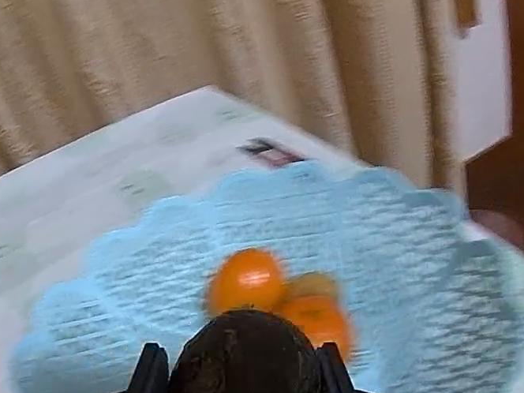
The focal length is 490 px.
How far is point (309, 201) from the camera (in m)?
0.256
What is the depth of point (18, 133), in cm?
63.7
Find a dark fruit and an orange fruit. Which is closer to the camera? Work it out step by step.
Dark fruit: pixel (248, 390), depth ≈ 10.3 cm
Orange fruit: pixel (248, 279), depth ≈ 22.9 cm
Depths: 10.3 < 22.9
Closer: dark fruit
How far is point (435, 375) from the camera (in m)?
0.181
